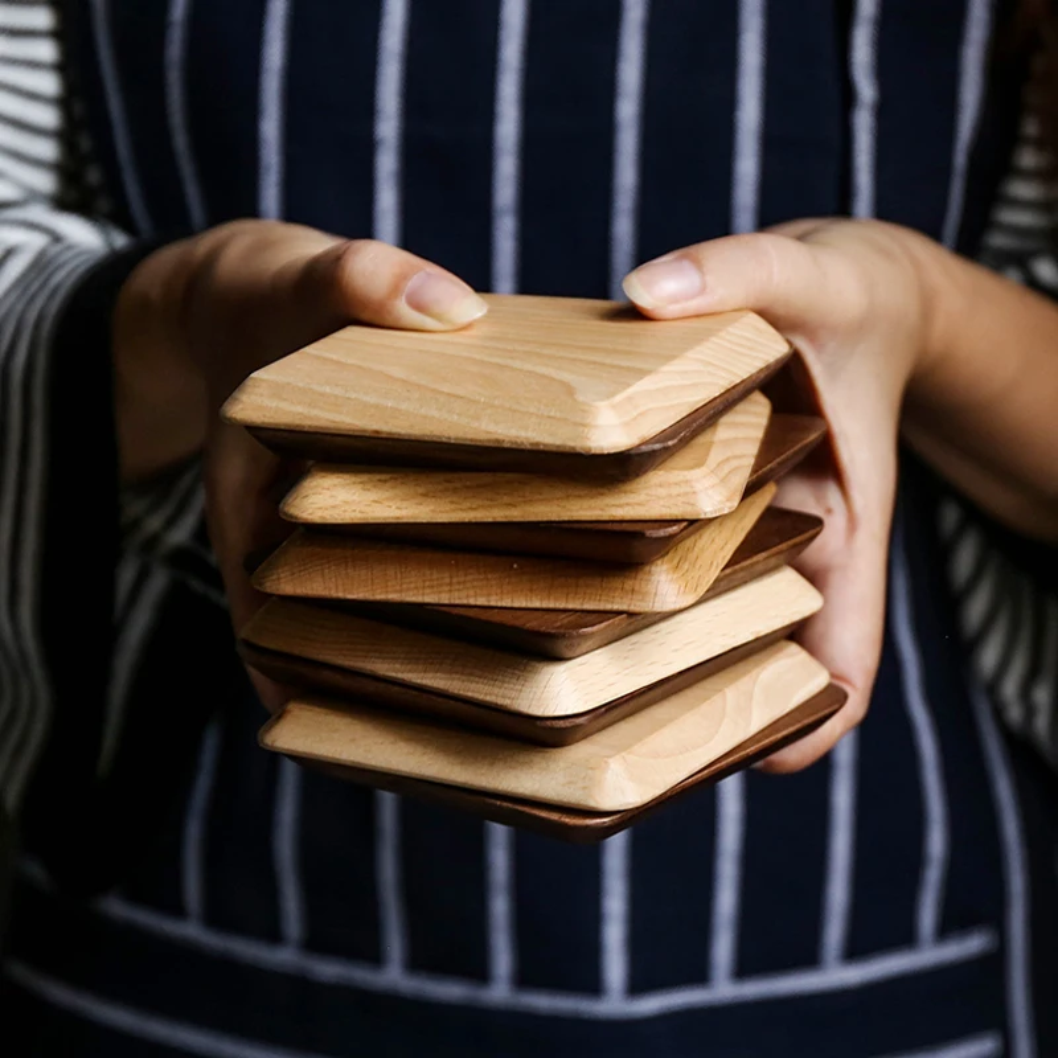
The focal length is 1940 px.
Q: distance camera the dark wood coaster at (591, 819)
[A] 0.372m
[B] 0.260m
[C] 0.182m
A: [A]
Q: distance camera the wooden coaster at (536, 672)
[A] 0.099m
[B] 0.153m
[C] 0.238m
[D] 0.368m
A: [D]
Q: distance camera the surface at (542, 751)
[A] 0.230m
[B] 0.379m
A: [B]
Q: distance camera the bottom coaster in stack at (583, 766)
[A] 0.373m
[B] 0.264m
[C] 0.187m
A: [A]
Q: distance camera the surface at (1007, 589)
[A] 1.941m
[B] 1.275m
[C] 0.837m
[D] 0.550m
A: [D]
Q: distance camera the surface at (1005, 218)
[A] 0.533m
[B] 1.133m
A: [A]
